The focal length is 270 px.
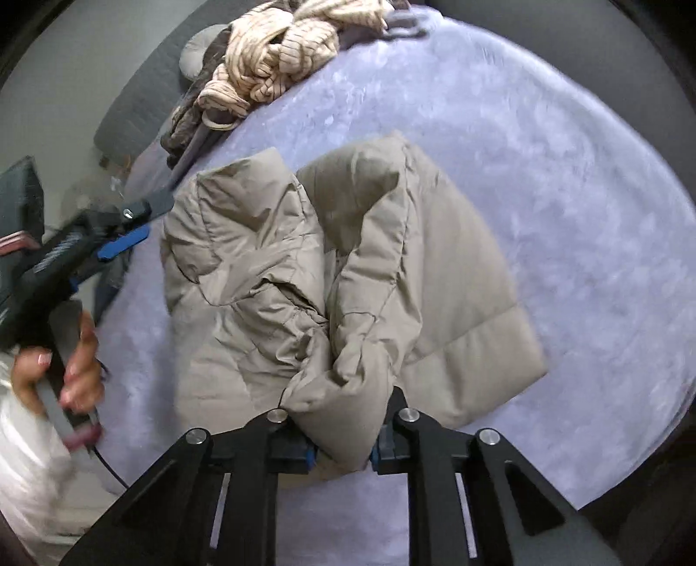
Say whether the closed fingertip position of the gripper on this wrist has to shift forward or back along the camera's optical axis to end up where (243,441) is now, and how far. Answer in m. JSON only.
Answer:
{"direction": "back", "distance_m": 0.063}

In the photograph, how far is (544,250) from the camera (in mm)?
159

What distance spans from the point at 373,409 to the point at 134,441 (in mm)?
478

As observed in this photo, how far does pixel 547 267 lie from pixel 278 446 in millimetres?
202

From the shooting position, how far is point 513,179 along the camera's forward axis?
0.600 ft

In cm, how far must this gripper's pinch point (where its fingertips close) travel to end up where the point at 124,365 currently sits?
49.8

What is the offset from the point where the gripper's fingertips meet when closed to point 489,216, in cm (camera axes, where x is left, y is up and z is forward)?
(-11.9, 10.2, 6.2)

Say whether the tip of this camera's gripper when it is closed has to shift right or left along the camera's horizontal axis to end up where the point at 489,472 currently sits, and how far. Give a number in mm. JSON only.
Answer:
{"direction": "right", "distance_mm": 36}

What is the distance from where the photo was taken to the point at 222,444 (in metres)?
0.07

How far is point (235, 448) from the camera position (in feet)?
0.21

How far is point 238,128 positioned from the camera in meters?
0.52

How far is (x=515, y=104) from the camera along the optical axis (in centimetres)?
19.1

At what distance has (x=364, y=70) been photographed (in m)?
0.37

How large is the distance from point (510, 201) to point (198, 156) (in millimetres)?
700

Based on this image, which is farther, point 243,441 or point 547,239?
point 547,239

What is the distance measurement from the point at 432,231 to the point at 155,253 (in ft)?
1.69

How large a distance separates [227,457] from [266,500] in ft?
0.07

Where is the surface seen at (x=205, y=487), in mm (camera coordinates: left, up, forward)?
(38, -52, 52)

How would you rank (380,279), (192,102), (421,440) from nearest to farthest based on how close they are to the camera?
(421,440), (380,279), (192,102)

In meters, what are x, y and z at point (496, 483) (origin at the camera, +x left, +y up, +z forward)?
(-0.037, -0.045, 0.045)

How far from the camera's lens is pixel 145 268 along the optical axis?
1.447 ft

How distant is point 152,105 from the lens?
3.075ft

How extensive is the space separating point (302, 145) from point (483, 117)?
0.895 feet

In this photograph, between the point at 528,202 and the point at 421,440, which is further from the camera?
the point at 528,202

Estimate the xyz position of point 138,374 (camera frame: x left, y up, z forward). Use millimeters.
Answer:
(344, -130, 339)

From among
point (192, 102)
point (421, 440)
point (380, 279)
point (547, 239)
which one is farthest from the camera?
point (192, 102)

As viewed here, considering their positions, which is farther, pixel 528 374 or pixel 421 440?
pixel 528 374
